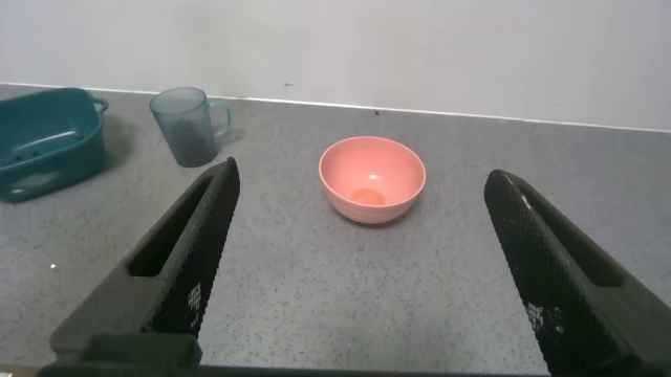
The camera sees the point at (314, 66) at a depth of 68.2 cm.
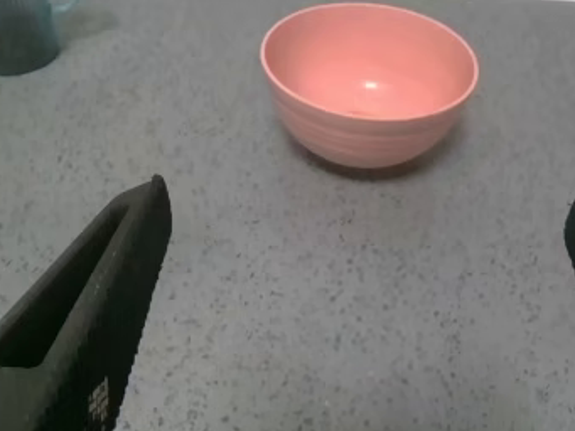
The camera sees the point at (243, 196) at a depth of 37.6 cm.
